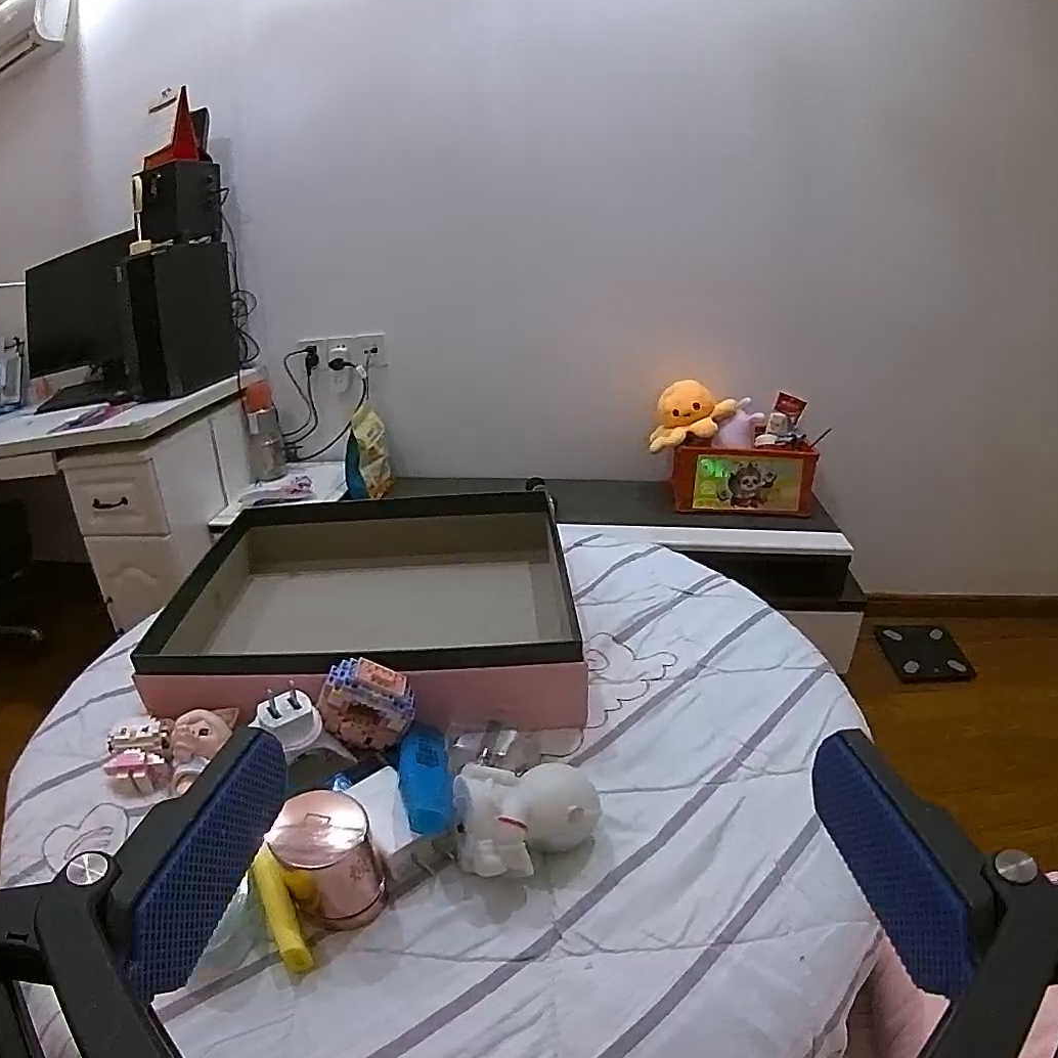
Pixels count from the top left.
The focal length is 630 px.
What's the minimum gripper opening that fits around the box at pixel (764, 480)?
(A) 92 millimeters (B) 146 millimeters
B
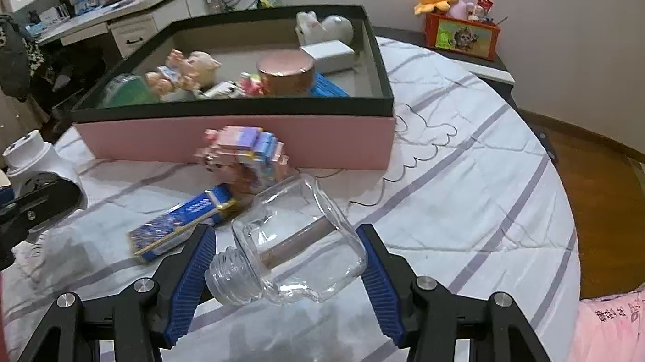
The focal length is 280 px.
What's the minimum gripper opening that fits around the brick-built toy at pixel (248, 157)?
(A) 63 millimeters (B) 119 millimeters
A
